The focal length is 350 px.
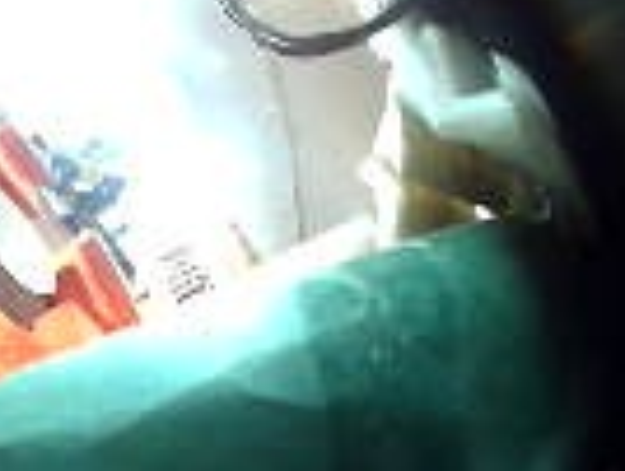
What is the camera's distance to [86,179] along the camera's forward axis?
4564 millimetres

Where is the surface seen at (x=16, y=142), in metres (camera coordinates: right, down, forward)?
(-2.428, -1.148, 2.758)

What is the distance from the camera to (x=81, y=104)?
4267 millimetres

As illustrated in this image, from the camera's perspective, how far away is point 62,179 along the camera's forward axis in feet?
14.523

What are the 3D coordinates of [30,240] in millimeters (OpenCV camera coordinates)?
(-1617, -99, 1809)

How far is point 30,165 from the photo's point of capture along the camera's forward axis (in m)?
2.919

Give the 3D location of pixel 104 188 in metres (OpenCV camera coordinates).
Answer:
(-2.631, -0.798, 4.681)

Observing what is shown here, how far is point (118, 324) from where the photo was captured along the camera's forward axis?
115.00 inches

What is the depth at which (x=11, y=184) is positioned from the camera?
2346mm

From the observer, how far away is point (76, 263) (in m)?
2.922

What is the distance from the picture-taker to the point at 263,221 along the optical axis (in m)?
5.398

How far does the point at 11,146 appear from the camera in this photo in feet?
8.903
